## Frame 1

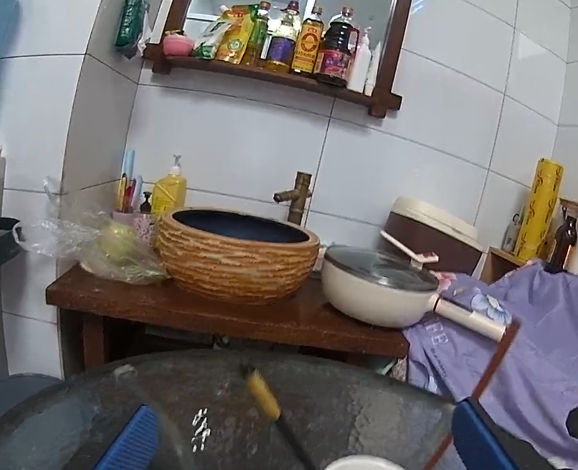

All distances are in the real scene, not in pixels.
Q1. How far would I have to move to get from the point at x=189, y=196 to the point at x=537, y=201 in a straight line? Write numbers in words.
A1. one hundred thirteen centimetres

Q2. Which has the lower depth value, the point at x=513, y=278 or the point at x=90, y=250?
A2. the point at x=90, y=250

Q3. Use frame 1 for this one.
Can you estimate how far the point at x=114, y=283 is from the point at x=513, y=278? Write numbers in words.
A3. one hundred fourteen centimetres

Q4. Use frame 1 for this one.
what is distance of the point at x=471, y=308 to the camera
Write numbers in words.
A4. eighty-two centimetres

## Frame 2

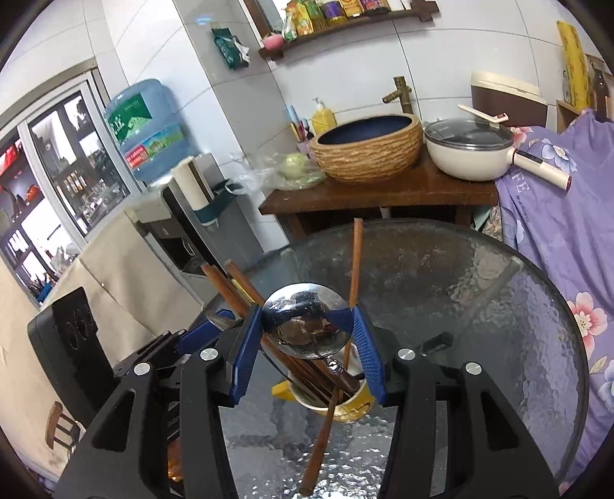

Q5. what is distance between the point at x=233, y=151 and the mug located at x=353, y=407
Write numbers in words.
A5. eighty-six centimetres

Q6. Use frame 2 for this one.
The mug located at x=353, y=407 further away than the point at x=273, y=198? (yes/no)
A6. no

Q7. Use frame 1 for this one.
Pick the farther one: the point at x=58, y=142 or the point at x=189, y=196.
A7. the point at x=189, y=196

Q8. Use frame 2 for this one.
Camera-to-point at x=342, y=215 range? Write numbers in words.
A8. one hundred eight centimetres

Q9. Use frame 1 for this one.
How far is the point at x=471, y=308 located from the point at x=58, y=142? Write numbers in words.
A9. ninety-nine centimetres

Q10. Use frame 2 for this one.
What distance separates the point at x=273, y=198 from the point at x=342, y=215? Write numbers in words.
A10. thirty-five centimetres

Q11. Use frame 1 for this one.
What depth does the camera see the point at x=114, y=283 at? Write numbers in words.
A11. seventy-eight centimetres

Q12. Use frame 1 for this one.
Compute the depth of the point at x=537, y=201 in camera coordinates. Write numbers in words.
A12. one hundred nine centimetres

